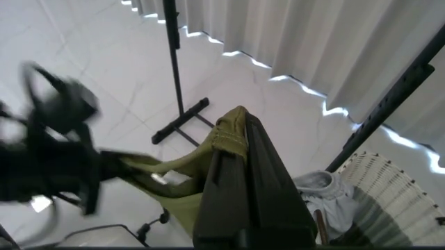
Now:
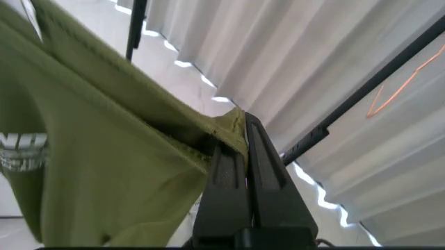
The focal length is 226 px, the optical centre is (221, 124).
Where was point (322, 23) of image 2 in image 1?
out of view
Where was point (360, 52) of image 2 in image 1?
out of view
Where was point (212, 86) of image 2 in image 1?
[266, 67]
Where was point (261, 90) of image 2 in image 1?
[321, 54]
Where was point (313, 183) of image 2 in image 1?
[417, 147]
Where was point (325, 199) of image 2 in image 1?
[442, 164]
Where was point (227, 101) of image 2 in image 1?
[285, 77]
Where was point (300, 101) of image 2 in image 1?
[374, 51]
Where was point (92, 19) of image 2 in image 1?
[141, 39]
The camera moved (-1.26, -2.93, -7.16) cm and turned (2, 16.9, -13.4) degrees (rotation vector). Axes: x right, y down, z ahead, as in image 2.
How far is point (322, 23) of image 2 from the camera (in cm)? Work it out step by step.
Match in image 1: out of view, so can't triangulate
Depth ~ 109.2 cm
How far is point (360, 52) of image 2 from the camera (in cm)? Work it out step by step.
Match in image 1: out of view, so can't triangulate
Depth ~ 102.8 cm
